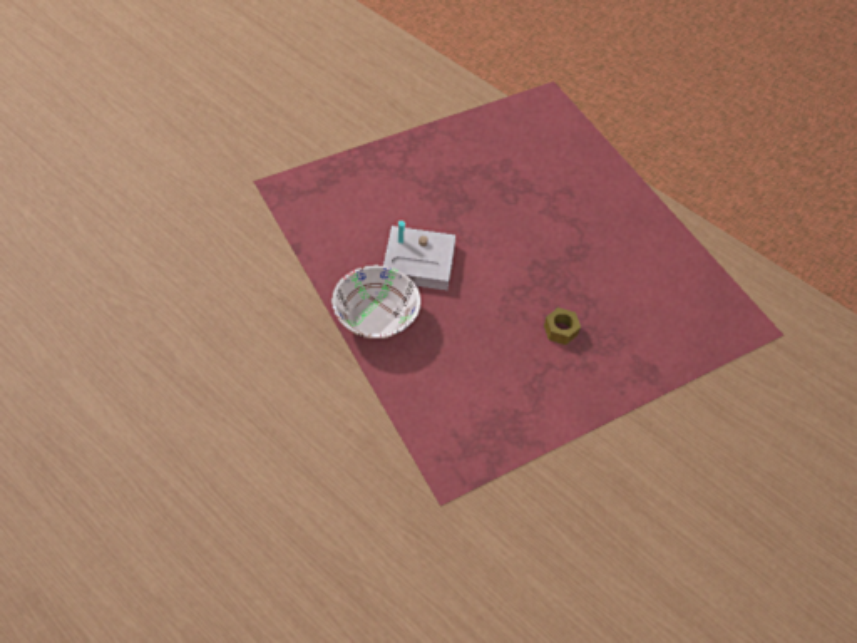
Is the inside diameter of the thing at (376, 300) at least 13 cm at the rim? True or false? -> False
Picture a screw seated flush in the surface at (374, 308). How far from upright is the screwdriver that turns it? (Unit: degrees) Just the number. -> 0
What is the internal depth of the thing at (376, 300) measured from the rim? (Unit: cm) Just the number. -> 3
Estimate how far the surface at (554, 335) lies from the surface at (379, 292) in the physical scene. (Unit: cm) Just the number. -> 19
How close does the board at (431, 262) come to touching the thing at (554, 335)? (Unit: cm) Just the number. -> 11
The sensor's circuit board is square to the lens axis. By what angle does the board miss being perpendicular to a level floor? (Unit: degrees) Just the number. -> 55
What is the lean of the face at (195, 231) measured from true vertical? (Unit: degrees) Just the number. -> 90
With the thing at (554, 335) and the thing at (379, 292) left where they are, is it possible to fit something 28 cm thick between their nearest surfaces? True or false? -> False
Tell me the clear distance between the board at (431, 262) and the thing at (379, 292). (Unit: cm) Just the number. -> 1
